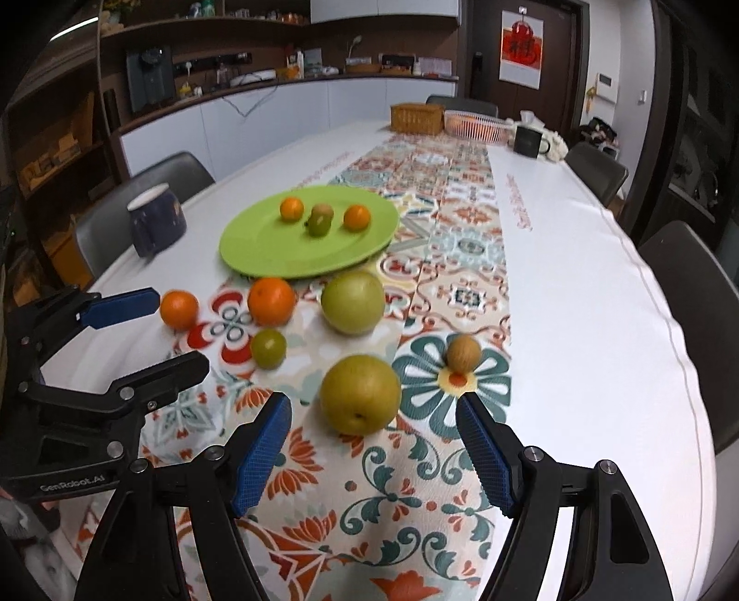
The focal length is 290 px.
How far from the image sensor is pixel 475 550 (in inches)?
4.64

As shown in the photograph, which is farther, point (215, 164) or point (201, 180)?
point (215, 164)

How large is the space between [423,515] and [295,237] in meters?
0.310

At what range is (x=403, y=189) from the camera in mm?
434

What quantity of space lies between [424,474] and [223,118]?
1411 mm

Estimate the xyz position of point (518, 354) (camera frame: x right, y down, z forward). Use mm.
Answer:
(120, 30, 214)

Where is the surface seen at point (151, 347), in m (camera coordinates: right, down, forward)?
(-0.222, 0.029, 0.220)

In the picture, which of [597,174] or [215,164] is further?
[215,164]

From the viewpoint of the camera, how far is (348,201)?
14.68 inches

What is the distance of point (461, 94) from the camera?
150.2cm

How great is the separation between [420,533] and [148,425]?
218 millimetres

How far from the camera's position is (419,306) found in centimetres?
25.2

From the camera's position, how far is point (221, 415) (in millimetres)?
179

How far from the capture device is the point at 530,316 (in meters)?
0.242

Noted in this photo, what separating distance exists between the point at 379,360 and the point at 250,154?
4.705 feet

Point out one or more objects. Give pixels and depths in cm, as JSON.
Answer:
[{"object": "yellow-green pear", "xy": [360, 394], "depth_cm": 14.7}]

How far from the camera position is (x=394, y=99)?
1.524 meters
